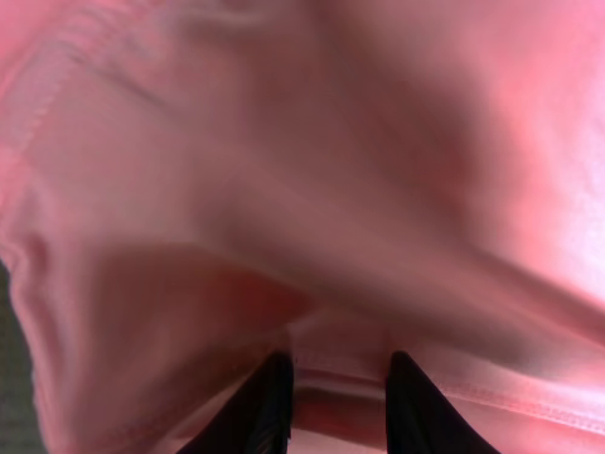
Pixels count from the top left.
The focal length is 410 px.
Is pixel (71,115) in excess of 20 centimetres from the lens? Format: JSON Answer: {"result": false}
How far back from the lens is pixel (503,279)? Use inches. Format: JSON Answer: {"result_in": 3.9}
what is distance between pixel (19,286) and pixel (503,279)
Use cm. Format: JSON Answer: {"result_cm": 11.3}
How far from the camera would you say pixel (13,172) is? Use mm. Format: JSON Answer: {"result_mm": 95}
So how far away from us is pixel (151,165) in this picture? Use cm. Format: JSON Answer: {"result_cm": 9.7}
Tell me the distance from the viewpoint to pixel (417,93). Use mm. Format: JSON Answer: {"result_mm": 97}
